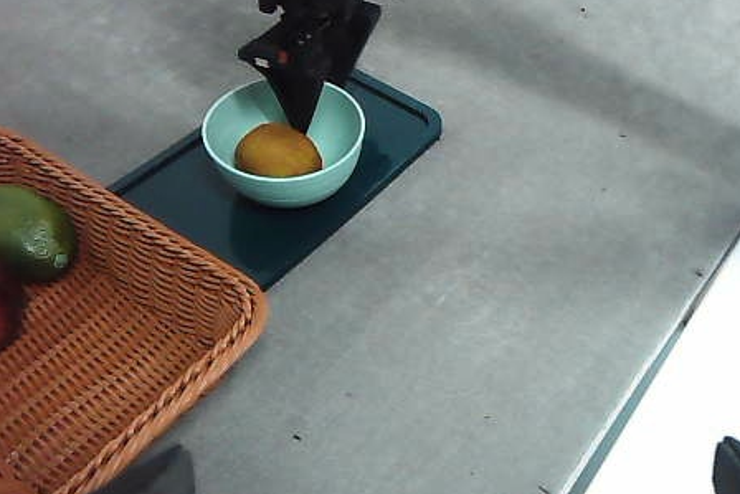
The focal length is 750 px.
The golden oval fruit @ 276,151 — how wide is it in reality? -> About 5.9 cm across.
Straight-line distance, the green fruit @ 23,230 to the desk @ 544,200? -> It comes to 37.5 cm.
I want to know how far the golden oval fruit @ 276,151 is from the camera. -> Its depth is about 56.1 cm.
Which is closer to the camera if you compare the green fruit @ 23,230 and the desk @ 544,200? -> Should be the green fruit.
